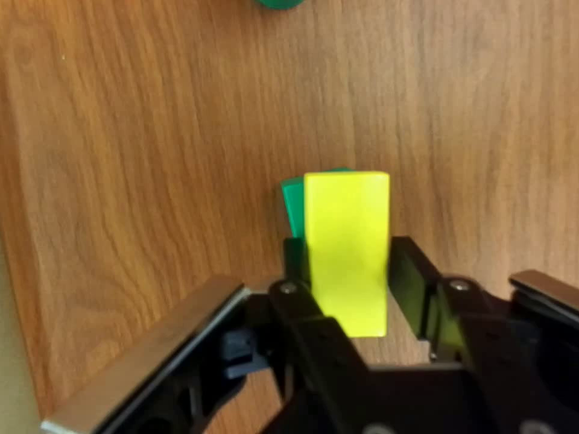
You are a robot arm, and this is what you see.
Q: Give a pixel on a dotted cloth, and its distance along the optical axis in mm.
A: I can't see the dotted cloth here.
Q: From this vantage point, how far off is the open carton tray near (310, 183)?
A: I don't see any open carton tray in this image.
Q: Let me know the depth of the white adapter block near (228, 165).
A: I'd need a view that shows the white adapter block, and this one doesn't.
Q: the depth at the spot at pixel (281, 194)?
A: Close to 206 millimetres.
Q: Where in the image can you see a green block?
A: (294, 202)
